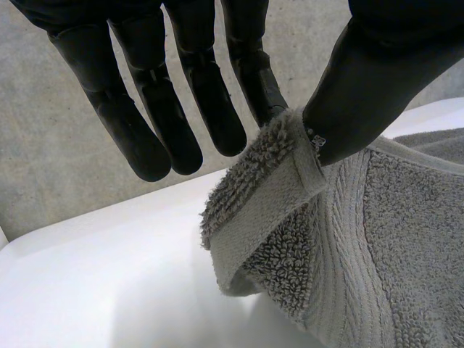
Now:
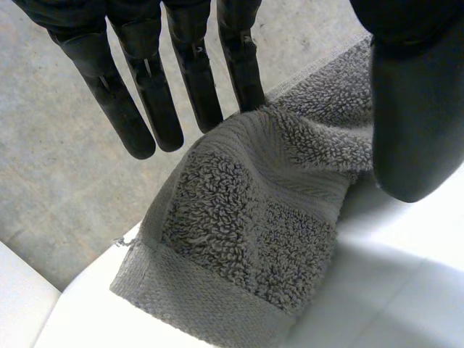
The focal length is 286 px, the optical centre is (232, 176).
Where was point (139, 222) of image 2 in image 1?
[107, 207]
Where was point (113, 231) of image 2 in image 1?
[80, 204]
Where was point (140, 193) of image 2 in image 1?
[119, 182]
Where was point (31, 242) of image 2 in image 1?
[1, 185]
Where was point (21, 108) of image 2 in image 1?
[45, 64]
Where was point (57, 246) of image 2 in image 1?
[24, 198]
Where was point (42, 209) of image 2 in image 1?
[24, 160]
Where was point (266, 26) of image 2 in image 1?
[294, 81]
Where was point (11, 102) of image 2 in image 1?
[38, 56]
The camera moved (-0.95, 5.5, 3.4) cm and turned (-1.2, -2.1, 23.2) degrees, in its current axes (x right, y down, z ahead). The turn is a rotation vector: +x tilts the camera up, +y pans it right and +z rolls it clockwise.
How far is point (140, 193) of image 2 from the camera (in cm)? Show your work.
In image 1: (119, 182)
Lens distortion: small
Without the rotation = (119, 182) rotated by (1.2, 2.1, -23.2) degrees = (141, 217)
Disparity in y = 217 - 193 = 24 px
Pixels from centre = 217 - 176 = 41 px
Depth = (focal length × move down - pixels from centre × move ahead) / disparity = (286 × 5.5 - 41 × 3.4) / 24 = (1573 - 139.4) / 24 = 1433.6 / 24 = 59.7 cm
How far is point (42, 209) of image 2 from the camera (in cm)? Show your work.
In image 1: (24, 160)
Lens distortion: small
Without the rotation = (24, 160) rotated by (1.2, 2.1, -23.2) degrees = (49, 234)
Disparity in y = 234 - 209 = 25 px
Pixels from centre = 234 - 176 = 58 px
Depth = (focal length × move down - pixels from centre × move ahead) / disparity = (286 × 5.5 - 58 × 3.4) / 25 = (1573 - 197.2) / 25 = 1375.8 / 25 = 55.0 cm
